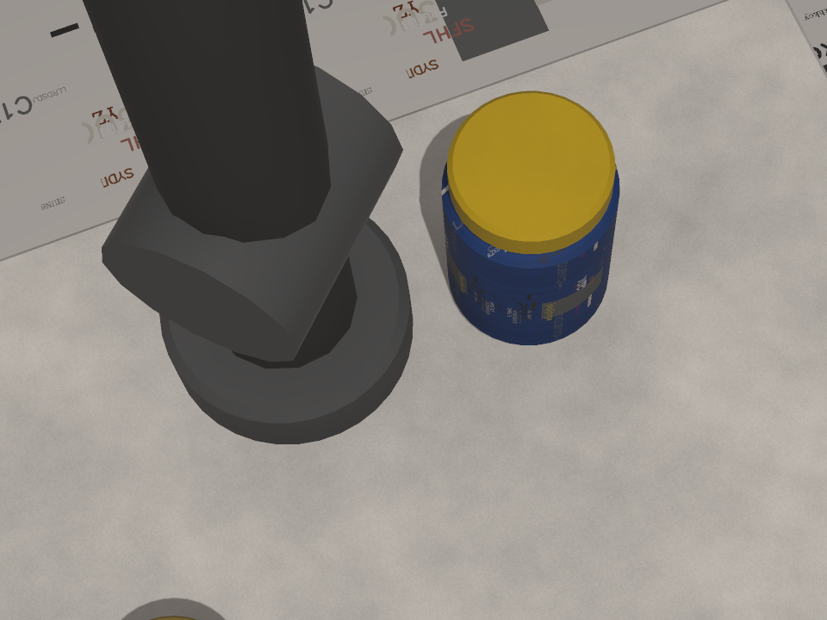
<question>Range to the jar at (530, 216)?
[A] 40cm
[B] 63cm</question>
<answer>B</answer>
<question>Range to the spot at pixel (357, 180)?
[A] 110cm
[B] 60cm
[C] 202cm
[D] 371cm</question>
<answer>B</answer>
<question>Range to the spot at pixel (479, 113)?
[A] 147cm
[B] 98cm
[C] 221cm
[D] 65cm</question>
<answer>D</answer>
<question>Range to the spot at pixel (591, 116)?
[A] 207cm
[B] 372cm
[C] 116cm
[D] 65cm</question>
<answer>D</answer>
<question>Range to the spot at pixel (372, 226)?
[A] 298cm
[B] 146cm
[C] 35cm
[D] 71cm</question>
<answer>D</answer>
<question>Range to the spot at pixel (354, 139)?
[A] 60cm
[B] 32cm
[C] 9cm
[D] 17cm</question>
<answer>A</answer>
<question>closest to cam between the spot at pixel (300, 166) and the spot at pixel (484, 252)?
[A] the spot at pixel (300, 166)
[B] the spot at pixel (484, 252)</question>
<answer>A</answer>
